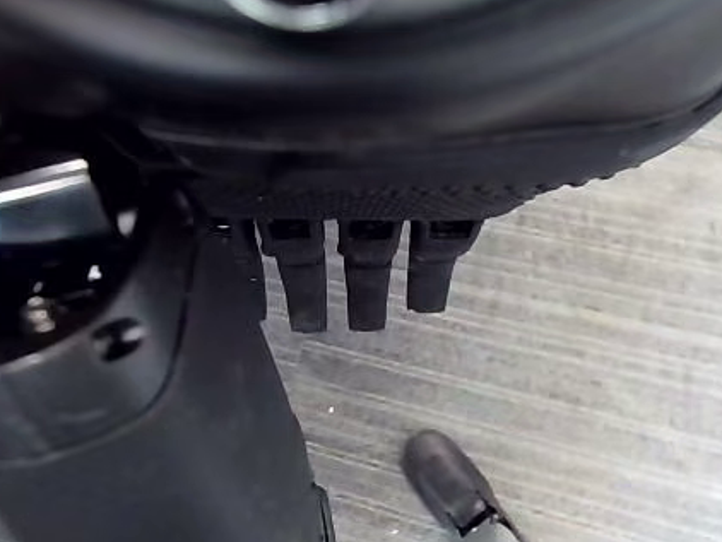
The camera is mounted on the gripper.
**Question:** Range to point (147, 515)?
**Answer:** roughly 2.4 inches

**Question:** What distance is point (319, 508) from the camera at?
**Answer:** roughly 4.4 inches

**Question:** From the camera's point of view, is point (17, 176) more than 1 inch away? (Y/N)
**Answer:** Y

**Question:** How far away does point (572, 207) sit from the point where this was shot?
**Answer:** roughly 23.9 inches

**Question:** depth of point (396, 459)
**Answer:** roughly 23.5 inches

